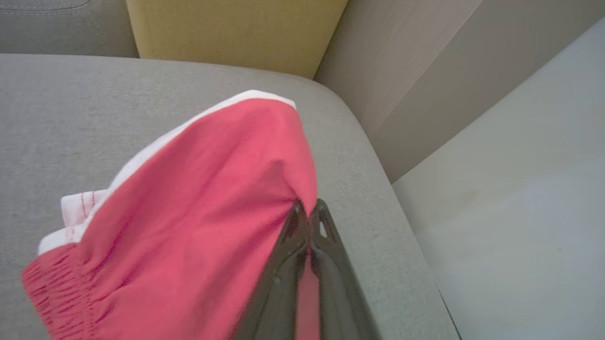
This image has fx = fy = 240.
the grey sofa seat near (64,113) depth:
215 millimeters
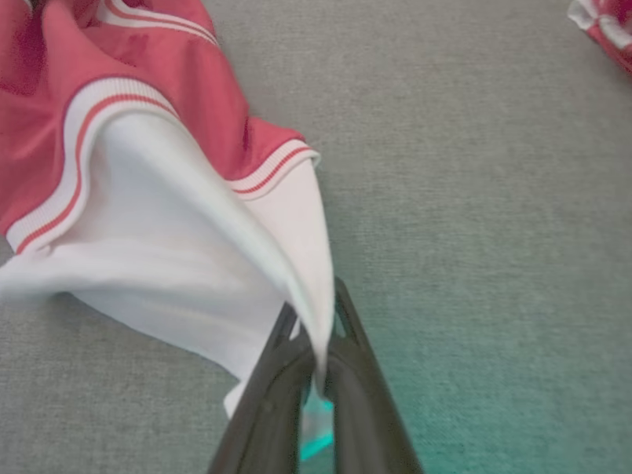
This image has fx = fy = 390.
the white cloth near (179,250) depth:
119 millimeters
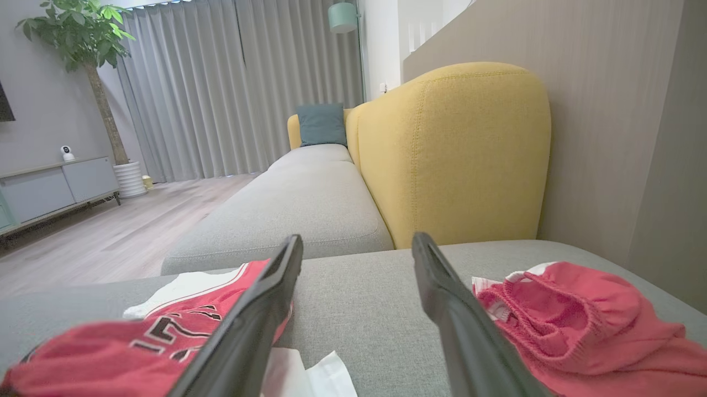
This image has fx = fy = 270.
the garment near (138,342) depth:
237 millimeters
